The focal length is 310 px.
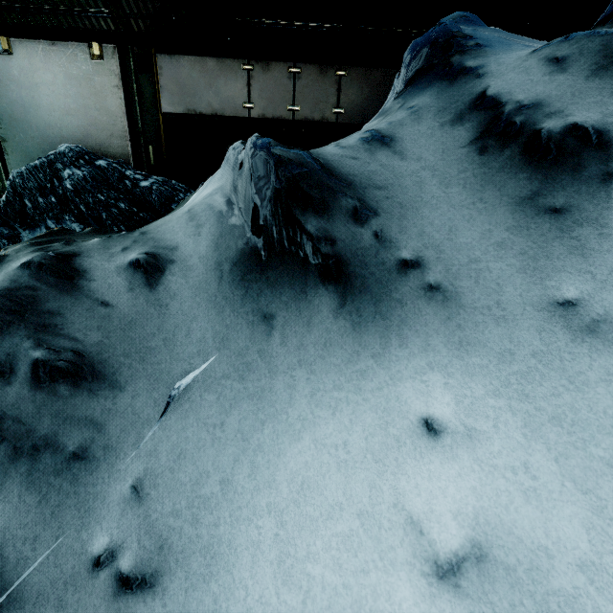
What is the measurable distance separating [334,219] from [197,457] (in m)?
1.07

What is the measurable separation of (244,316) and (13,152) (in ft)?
14.9

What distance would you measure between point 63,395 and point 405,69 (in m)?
2.59

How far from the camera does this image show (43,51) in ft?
11.2

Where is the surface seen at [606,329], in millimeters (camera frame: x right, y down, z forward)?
(814, 61, 831)

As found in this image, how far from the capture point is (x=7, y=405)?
1.21 meters

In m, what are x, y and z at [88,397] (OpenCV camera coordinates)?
(-0.89, 0.37, 1.26)

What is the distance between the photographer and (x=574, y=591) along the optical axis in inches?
24.2

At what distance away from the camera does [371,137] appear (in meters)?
1.62

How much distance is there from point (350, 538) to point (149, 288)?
54.9 inches

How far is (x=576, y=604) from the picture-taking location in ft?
1.98

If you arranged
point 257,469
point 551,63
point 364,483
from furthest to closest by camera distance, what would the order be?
point 551,63 → point 257,469 → point 364,483

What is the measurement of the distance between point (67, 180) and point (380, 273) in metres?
3.21

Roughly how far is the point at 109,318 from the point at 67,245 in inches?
27.1

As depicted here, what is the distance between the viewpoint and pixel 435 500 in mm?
774

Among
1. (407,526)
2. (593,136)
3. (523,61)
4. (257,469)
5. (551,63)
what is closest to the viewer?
(407,526)

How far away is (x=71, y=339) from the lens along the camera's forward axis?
1.36 m

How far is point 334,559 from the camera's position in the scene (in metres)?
0.79

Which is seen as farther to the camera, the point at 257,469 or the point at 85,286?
the point at 85,286

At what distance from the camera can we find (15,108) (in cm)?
362

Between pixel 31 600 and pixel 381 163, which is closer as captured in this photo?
pixel 31 600

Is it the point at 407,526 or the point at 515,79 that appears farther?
the point at 515,79

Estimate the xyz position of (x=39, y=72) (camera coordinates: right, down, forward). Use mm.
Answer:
(-3039, -2668, 3492)
